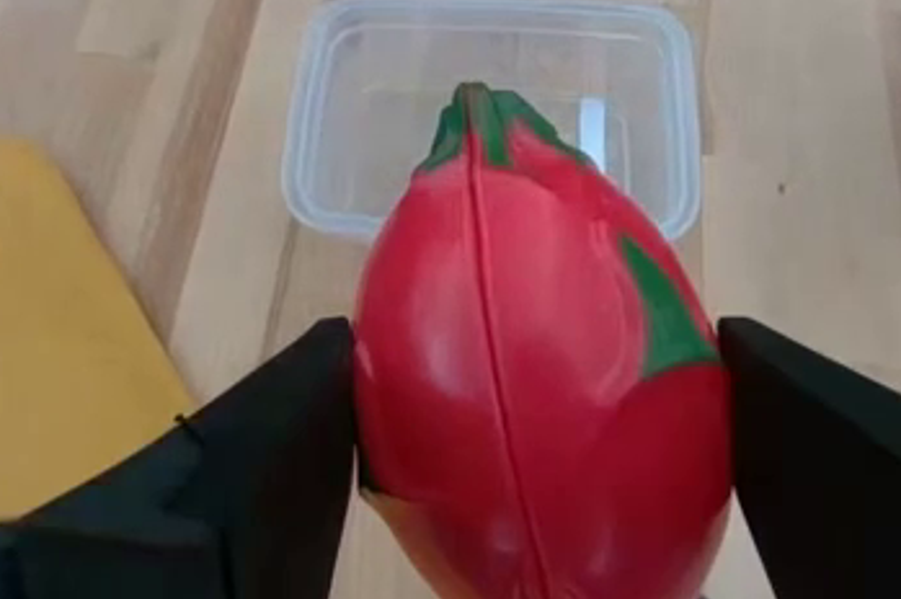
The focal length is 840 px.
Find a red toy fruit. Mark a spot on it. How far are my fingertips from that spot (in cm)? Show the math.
Where the fingertips would meet: pixel (535, 354), depth: about 10.9 cm
Red toy fruit: pixel (540, 375), depth: about 8.4 cm
Ahead = object depth - fingertip depth = 8.4 - 10.9 = -2.5 cm
Right of the fingertips: about -0.2 cm
Down from the fingertips: about -0.2 cm
Distance = sqrt(ahead^2 + right^2 + down^2) = sqrt((-2.5)^2 + (-0.2)^2 + (-0.2)^2) = 2.5 cm
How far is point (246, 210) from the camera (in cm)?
39.5
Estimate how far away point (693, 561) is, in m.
0.091
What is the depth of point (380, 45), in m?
0.435
